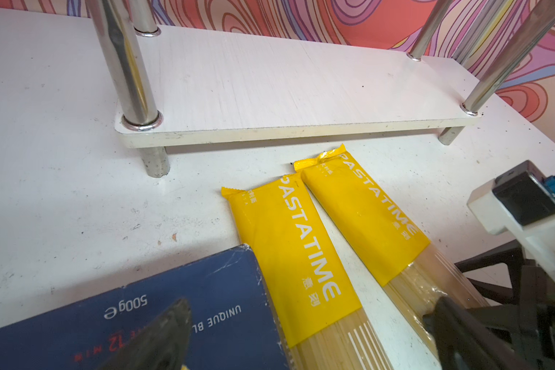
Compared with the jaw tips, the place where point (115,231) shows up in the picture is higher.
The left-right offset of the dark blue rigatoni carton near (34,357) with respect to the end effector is 12.4 centimeters to the left.
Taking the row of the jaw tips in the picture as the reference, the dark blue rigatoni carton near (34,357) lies below it.
